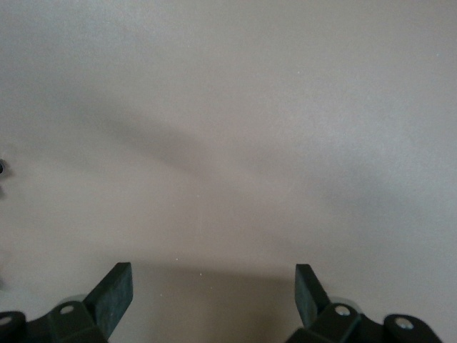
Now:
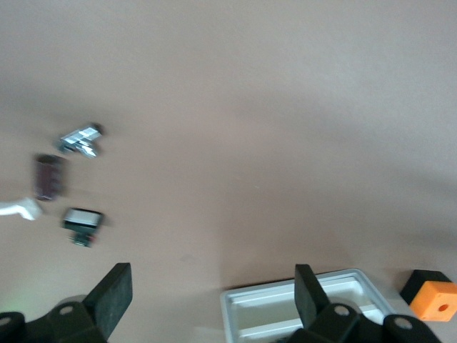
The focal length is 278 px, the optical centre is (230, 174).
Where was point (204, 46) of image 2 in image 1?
[148, 85]
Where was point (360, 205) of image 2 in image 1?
hidden
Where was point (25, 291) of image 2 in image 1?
out of view
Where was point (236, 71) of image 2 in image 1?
[187, 123]
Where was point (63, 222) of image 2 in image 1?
out of view
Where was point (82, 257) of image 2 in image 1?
out of view
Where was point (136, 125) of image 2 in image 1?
[49, 169]
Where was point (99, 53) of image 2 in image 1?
[10, 73]
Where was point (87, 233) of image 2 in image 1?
out of view
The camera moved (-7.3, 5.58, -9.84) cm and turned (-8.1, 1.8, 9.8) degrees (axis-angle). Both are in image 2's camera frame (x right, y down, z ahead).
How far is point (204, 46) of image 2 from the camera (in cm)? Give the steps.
In image 1: (148, 85)
Lens distortion: small
With the camera's turn undone = (148, 85) rotated by (8.1, -1.8, -9.8) degrees = (115, 56)
Parallax in x = 115 - 204 = -89 px
Pixels from centre = 115 - 230 = -115 px
Depth = (focal length × move right - pixels from centre × move ahead) / parallax = (278 × (-7.3) - (-115) × (-9.84)) / (-89) = (-2029.4 - 1131.6) / (-89) = -3161 / (-89) = 35.5 cm
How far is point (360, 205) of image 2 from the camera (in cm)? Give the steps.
In image 1: hidden, so can't triangulate
Depth ≈ 49.9 cm
